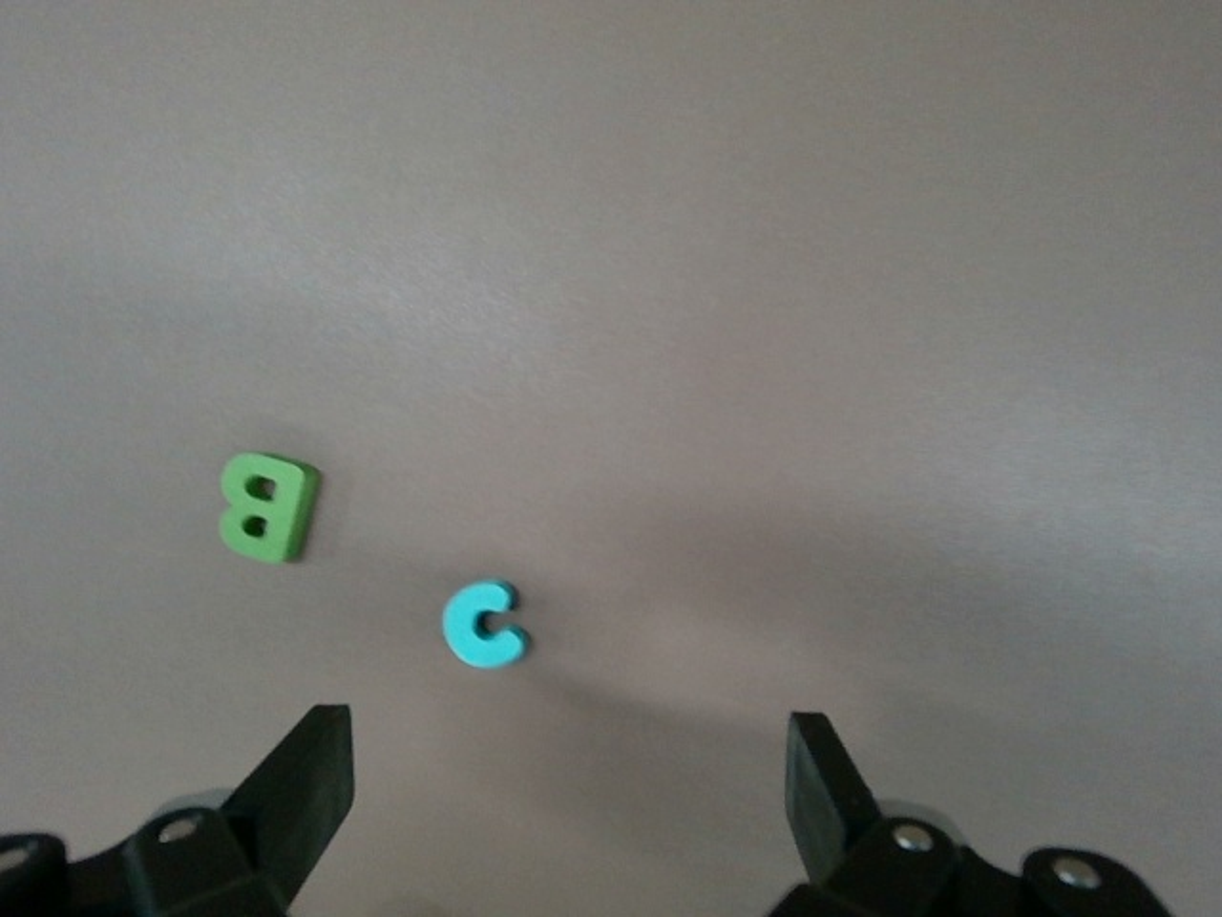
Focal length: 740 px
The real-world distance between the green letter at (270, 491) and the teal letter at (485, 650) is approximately 8 cm.
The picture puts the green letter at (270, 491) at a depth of 23 cm.
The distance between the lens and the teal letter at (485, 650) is 22 cm.
